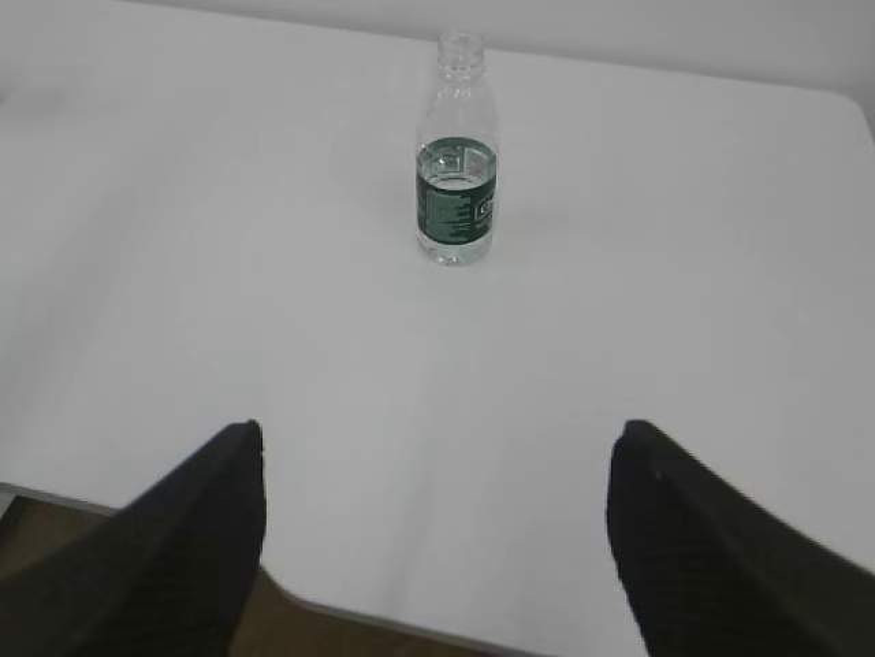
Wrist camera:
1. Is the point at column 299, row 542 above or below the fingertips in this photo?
Below
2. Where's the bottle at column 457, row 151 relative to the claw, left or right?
Right
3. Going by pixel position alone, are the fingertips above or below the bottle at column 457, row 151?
Below
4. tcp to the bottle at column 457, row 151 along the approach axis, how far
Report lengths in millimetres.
Approximately 347 mm
